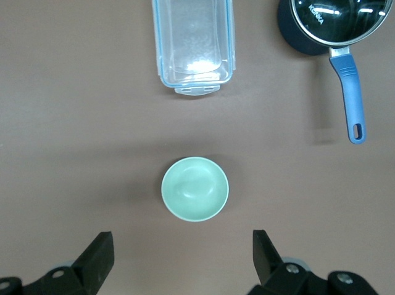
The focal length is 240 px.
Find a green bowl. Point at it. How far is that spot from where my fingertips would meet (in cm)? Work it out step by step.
Where the fingertips would meet: pixel (183, 235), depth ≈ 16.4 cm
Green bowl: pixel (194, 188), depth ≈ 52.0 cm
Ahead = object depth - fingertip depth = 52.0 - 16.4 = 35.6 cm
Right of the fingertips ≈ 0.1 cm
Down from the fingertips ≈ 2.7 cm
Total distance = √(ahead² + right² + down²) = √(35.6² + 0.1² + 2.7²) = 35.7 cm
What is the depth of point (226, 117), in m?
0.51
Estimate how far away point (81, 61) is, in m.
0.49
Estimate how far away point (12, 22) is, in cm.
47.8
